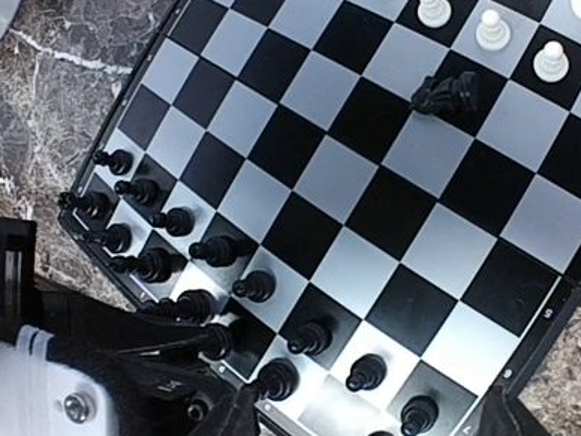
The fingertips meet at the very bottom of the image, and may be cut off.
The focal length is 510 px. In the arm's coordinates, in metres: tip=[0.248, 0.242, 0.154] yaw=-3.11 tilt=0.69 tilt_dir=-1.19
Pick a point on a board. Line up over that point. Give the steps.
Board: at (448, 240)
Spot straight below the gripper: (449, 333)
Error right in the image ≈ 0.000 m
Error up in the image ≈ 0.041 m
Image right, in the arm's axes = (cos(yaw), sin(yaw)) = (cos(-3.11), sin(-3.11)) = (-1.000, -0.032)
Image up, in the arm's axes = (-sin(yaw), cos(yaw)) = (0.032, -1.000)
Move = error right × image right + error up × image up = 0.000 × (-1.000, -0.032) + 0.041 × (0.032, -1.000) = (0.001, -0.041) m
New position = tip + move = (0.248, 0.242) + (0.001, -0.041) = (0.249, 0.201) m
Length of the move = √(0.001² + (-0.041)²) = 0.041 m
Lined up before the move (within 0.02 m)? 0.041 ≥ 0.02, so no
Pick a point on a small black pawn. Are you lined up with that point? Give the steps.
Small black pawn: at (119, 162)
Spot straight below the gripper: (449, 333)
Error right in the image ≈ -0.186 m
Error up in the image ≈ 0.086 m
Image right, in the arm's axes = (cos(yaw), sin(yaw)) = (cos(-3.11), sin(-3.11)) = (-1.000, -0.032)
Image up, in the arm's axes = (-sin(yaw), cos(yaw)) = (0.032, -1.000)
Move = error right × image right + error up × image up = -0.186 × (-1.000, -0.032) + 0.086 × (0.032, -1.000) = (0.189, -0.080) m
New position = tip + move = (0.248, 0.242) + (0.189, -0.080) = (0.437, 0.162) m
Length of the move = √(0.189² + (-0.080)²) = 0.205 m
Lined up (within 0.02 m)? 0.205 ≥ 0.02, so no
